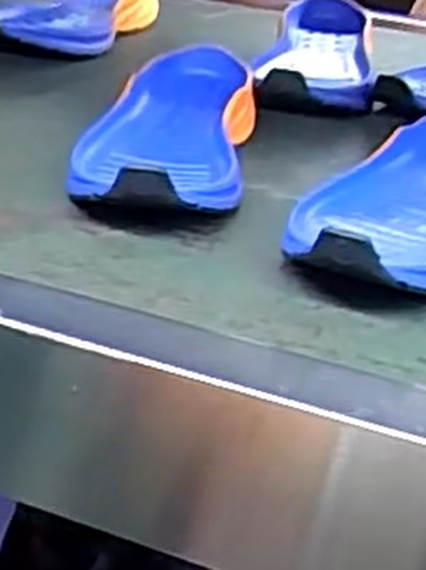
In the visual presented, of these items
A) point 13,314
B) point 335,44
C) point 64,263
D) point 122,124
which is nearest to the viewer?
point 13,314

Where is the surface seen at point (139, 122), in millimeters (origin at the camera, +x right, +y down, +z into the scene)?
(-46, -101, 677)

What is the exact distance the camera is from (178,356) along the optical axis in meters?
0.427

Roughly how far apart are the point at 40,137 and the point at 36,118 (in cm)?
4.7

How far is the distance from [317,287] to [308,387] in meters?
0.106

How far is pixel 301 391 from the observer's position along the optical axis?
41.5cm

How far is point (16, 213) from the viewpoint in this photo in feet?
1.903

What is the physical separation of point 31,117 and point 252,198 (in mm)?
196

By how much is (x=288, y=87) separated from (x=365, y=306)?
29.2 centimetres

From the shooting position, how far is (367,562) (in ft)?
2.111

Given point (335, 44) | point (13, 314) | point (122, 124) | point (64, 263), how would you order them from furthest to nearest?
1. point (335, 44)
2. point (122, 124)
3. point (64, 263)
4. point (13, 314)

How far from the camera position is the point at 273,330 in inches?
18.57

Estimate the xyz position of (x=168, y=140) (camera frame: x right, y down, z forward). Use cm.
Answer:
(-2.8, -8.9, 66.6)

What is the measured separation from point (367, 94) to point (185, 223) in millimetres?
268

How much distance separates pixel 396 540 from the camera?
63.3 centimetres

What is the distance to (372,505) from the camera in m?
0.625

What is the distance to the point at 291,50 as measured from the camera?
2.981 feet

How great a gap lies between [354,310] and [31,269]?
0.509 ft

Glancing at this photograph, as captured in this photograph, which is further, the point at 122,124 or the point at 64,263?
the point at 122,124

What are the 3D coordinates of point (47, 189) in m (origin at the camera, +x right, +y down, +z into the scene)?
(-0.095, -0.054, 0.609)

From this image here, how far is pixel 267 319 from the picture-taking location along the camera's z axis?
1.583 feet

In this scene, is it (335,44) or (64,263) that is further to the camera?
(335,44)
